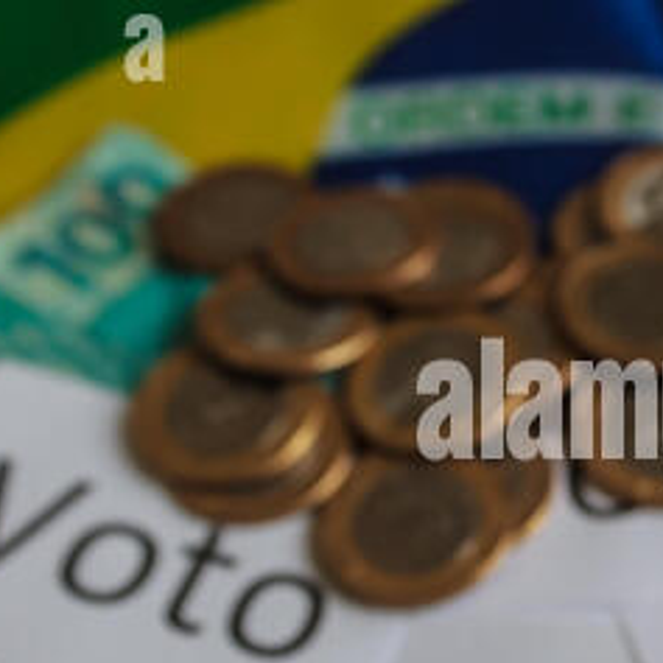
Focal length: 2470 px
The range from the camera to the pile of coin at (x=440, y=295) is 35.2 cm.
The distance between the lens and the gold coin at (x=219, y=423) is 34.1 cm.
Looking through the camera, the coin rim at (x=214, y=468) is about 33.5 cm away.
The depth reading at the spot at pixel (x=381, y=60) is 38.8 cm.
